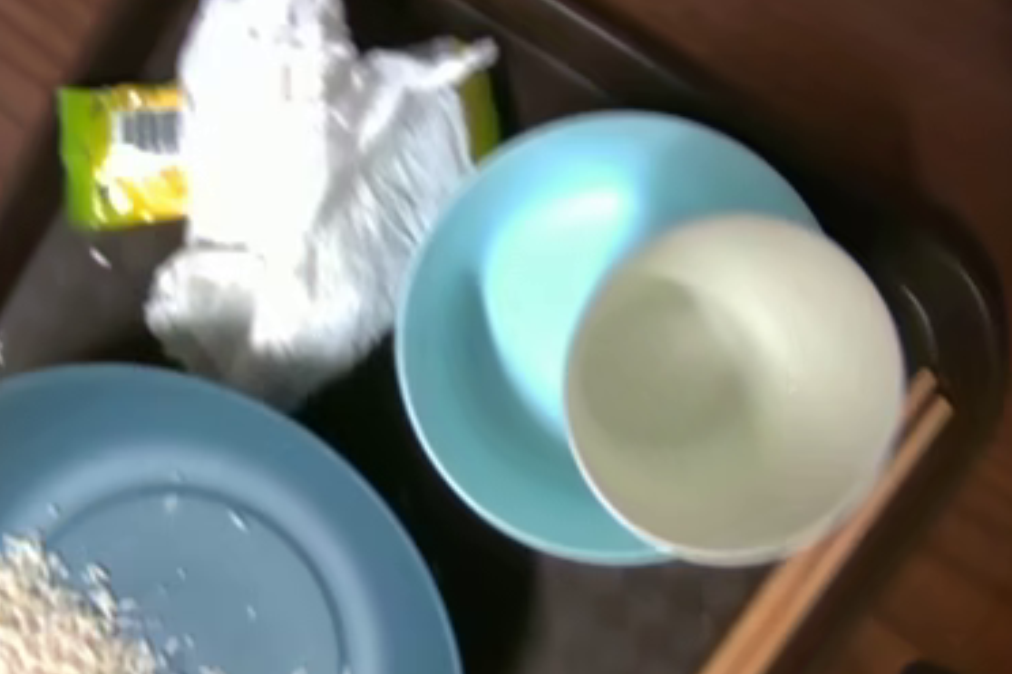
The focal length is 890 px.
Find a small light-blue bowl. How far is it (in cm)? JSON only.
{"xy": [616, 172], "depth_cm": 24.0}
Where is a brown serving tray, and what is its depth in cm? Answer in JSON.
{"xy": [635, 667], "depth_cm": 29.2}
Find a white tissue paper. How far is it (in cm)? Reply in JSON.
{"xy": [325, 129], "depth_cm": 23.5}
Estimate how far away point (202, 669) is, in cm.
30.0
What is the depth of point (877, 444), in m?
0.197
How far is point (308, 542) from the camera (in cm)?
29.1
